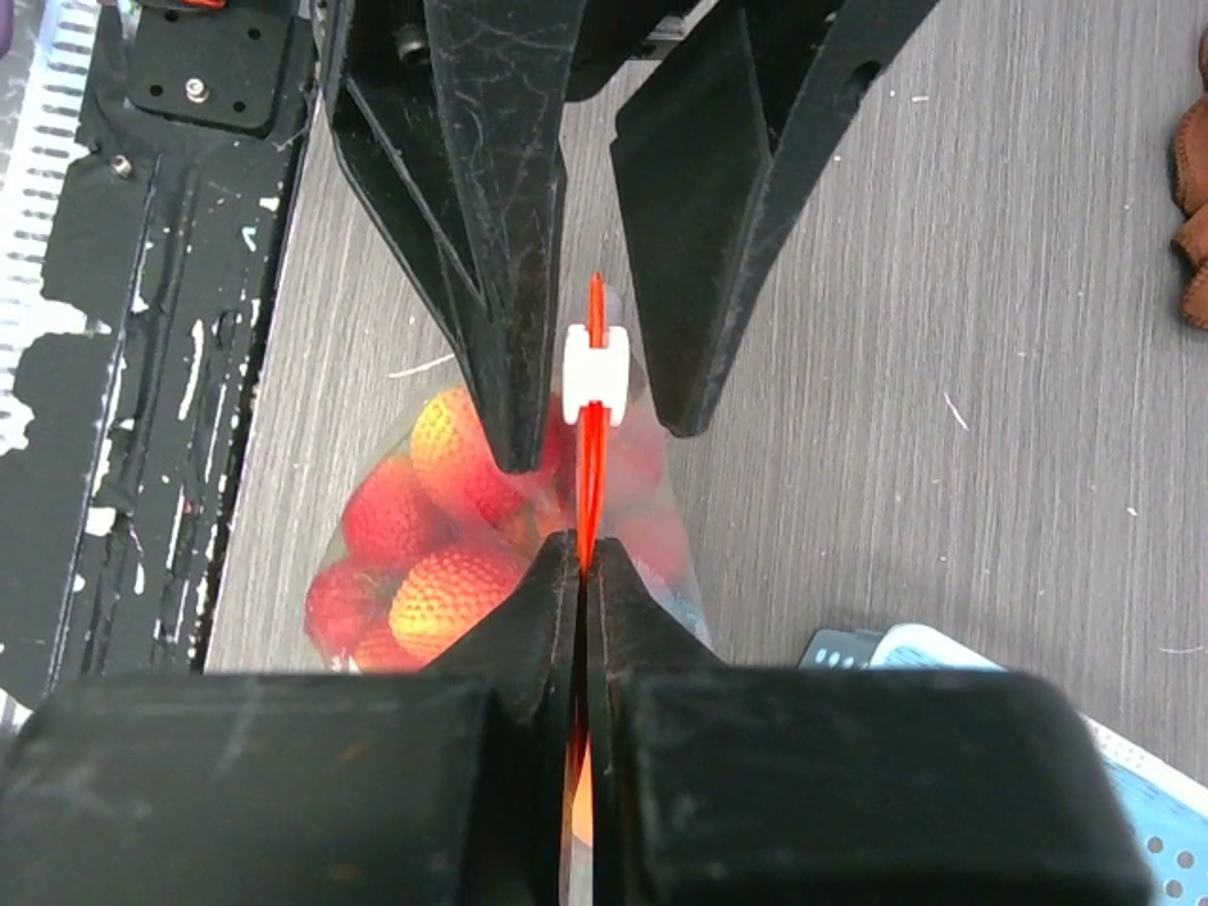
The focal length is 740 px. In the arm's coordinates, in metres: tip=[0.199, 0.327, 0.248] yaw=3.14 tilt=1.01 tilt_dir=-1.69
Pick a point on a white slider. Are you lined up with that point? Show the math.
White slider: pixel (593, 376)
Where the gripper would land if lowered straight down: (506, 553)
Error right in the picture ~ -0.004 m
Error up in the picture ~ 0.027 m
Picture right, in the arm's axes = (cos(yaw), sin(yaw)) = (cos(3.14), sin(3.14)) = (-1.000, 0.002)
Picture up, in the arm's axes = (-sin(yaw), cos(yaw)) = (-0.002, -1.000)
Move = error right * picture right + error up * picture up = -0.004 * (-1.000, 0.002) + 0.027 * (-0.002, -1.000) = (0.004, -0.027) m
Goal = tip + move = (0.199, 0.327) + (0.004, -0.027) = (0.203, 0.300) m
Length of the move = sqrt(0.004**2 + (-0.027)**2) = 0.027 m
Lined up (within 0.02 m)? 0.027 >= 0.02, so no
